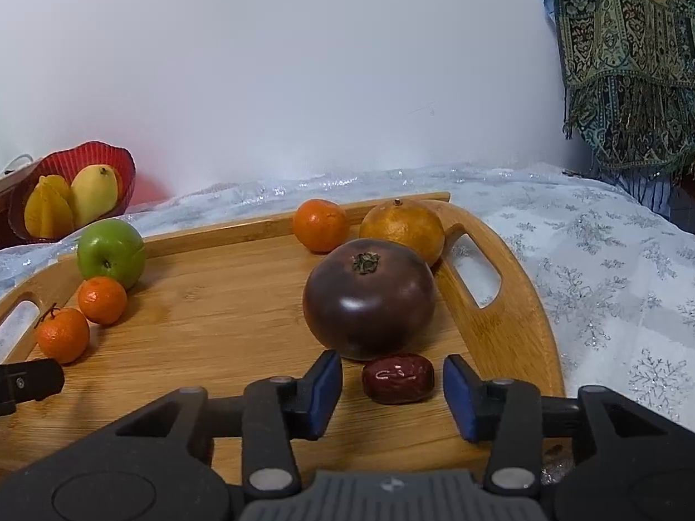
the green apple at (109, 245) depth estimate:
24.8cm
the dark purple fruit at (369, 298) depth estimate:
18.1cm
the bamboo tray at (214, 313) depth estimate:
24.4cm
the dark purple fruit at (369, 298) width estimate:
6.2cm
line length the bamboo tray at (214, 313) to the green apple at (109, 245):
10.2cm
